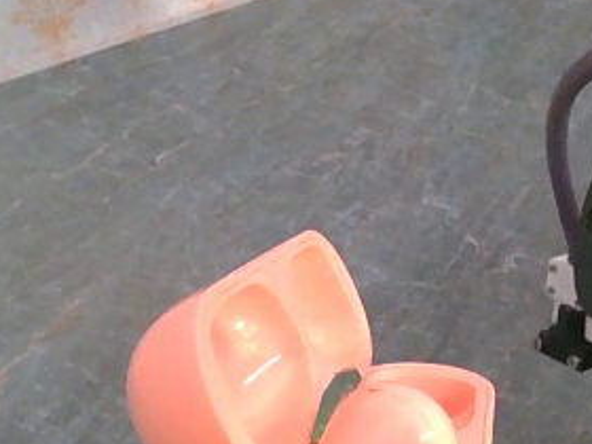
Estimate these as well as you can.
Q: Camera-to-spot at pixel (453, 142) range?
Options: 23.6 inches | 100.8 inches | 48.8 inches | 11.4 inches
A: 23.6 inches
Q: distance from camera to the spot at pixel (586, 426)?
Options: 26.0 inches | 16.1 inches
A: 16.1 inches
Q: Tell me the distance from the viewpoint to the spot at pixel (385, 96).
Options: 25.4 inches | 17.9 inches | 36.1 inches | 12.6 inches
A: 25.4 inches
